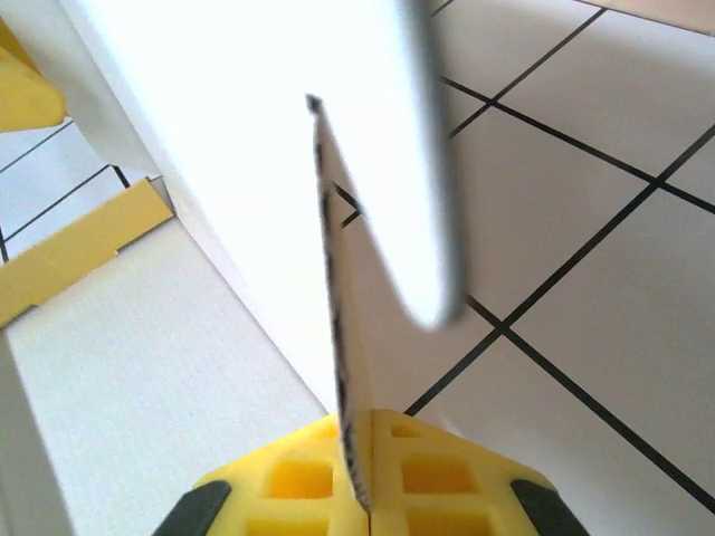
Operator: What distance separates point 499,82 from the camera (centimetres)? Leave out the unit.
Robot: 26.2
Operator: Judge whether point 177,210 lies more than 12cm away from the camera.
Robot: Yes
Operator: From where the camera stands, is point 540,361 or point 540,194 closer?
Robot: point 540,361
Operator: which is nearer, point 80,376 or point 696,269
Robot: point 696,269
